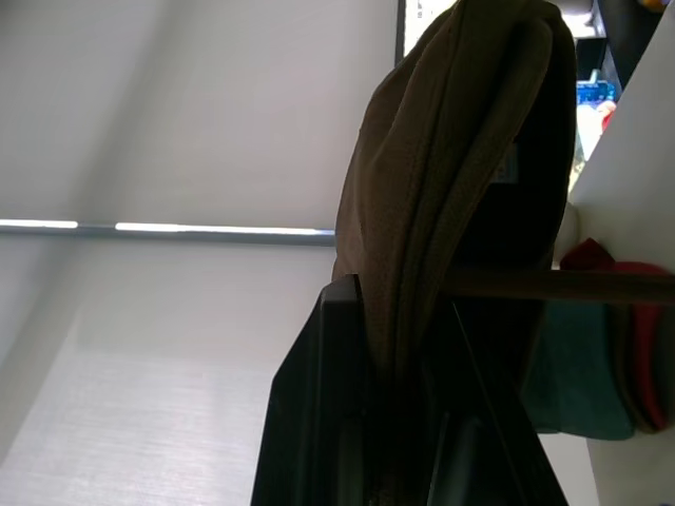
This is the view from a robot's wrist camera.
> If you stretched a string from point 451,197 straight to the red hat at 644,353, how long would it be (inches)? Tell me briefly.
About 15.8 in apart.
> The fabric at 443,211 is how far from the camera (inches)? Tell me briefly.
It's about 2.7 in away.
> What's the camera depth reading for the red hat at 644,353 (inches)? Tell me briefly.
Maybe 14.3 in.
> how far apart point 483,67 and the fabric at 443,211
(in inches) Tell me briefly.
Somewhere around 1.1 in.
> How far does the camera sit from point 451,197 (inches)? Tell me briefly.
The camera is 2.7 in from point 451,197.
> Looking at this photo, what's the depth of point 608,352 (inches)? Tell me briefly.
About 15.0 in.
